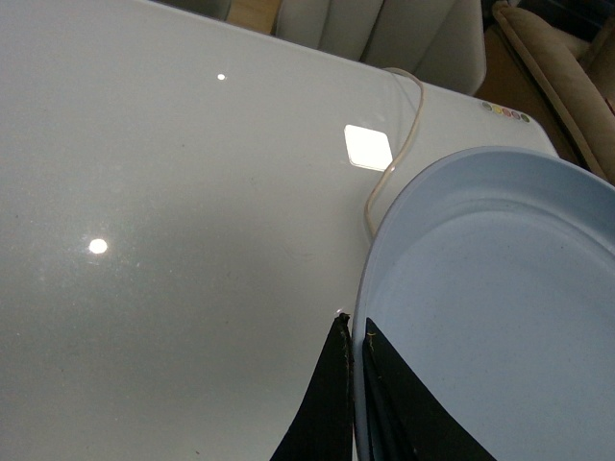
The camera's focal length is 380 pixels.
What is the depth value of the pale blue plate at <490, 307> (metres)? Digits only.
0.138
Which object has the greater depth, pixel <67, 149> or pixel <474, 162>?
pixel <67, 149>
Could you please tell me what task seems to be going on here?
The gripper seems to be picking up or putting down a plate at a table.
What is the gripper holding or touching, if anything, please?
The rim of a pale plate
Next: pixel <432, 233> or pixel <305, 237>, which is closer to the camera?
pixel <432, 233>
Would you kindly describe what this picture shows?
A dark gripper has its fingers at the rim of a pale bluish plate over a glossy light-coloured table, with a thin pale cord on the table and light and brown upholstered seating behind it.
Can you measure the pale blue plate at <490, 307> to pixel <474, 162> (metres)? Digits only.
0.053
